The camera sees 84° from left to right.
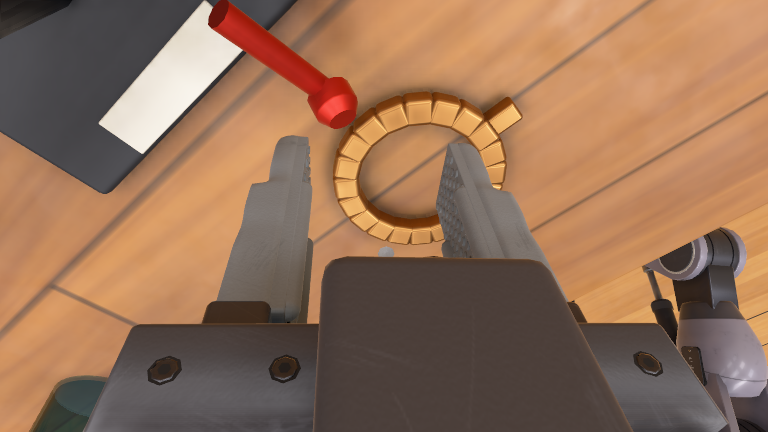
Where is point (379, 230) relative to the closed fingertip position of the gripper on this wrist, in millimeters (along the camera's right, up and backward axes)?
(0, -25, -125)

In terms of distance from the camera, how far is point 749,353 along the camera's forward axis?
71.0 centimetres

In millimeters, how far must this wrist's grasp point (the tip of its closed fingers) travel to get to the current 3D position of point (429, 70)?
100

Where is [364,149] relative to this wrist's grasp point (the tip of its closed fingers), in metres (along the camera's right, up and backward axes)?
(-0.008, 0.022, -0.086)

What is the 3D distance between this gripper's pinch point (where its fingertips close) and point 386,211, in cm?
13.2

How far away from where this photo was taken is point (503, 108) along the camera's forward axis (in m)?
0.24

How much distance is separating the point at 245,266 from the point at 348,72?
16.0 centimetres

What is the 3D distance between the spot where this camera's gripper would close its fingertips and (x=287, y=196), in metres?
0.05

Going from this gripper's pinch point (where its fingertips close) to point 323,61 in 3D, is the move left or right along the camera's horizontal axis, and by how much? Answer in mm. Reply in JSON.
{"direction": "left", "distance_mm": 29}

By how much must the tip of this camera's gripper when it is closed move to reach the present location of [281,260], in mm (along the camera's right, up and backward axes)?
(-21, -26, 59)

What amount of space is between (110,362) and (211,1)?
32.9 cm

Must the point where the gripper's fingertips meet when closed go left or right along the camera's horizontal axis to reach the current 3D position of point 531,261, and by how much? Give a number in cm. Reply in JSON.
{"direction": "right", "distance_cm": 2.3}

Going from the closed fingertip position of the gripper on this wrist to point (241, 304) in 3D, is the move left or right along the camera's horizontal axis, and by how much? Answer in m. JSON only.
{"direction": "left", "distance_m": 0.026}

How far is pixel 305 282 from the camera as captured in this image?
12.4cm

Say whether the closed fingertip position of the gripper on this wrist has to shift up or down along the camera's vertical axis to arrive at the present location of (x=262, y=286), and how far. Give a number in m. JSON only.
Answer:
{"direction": "down", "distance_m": 0.031}

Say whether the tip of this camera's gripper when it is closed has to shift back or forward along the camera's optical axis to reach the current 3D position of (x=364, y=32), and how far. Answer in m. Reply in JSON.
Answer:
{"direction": "forward", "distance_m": 0.059}

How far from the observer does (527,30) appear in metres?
0.22

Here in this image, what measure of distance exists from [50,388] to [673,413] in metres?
0.49

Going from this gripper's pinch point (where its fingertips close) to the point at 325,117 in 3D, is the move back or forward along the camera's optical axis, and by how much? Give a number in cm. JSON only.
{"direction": "forward", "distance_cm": 4.0}

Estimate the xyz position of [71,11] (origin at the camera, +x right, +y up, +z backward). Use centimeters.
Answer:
(-13.9, 9.1, -19.1)
